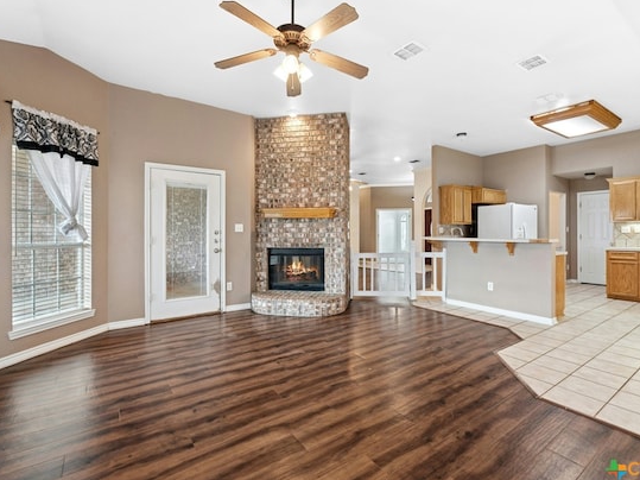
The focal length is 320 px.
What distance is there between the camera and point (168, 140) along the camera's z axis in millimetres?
4175

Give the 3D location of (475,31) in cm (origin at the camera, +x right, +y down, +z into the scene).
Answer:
(133, -178, 272)

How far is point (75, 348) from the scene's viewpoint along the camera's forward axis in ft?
10.5

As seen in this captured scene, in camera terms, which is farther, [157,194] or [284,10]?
[157,194]

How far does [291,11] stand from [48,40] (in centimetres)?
231

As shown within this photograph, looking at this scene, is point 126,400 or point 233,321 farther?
point 233,321

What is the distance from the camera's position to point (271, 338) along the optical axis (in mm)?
3487

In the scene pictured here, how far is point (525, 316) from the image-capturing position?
4.17 m

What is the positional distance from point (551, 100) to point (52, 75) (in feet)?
18.5

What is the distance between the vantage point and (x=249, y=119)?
190 inches

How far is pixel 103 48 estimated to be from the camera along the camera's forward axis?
3.11 m

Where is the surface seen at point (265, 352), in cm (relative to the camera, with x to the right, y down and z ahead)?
(-51, 106, 306)

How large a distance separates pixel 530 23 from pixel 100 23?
3550mm

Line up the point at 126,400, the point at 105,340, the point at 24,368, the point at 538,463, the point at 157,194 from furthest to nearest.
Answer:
the point at 157,194 > the point at 105,340 > the point at 24,368 > the point at 126,400 > the point at 538,463

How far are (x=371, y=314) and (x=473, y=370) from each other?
6.40ft

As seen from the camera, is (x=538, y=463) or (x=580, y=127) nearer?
(x=538, y=463)

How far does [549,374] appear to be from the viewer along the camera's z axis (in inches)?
99.5

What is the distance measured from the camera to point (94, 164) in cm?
351

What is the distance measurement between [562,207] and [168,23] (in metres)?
8.13

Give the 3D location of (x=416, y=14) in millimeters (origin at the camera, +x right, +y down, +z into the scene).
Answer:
(765, -1779, 2537)

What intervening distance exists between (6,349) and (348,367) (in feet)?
9.46

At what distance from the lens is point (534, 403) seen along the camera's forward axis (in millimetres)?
2104

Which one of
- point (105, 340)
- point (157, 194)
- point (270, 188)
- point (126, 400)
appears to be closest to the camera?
point (126, 400)
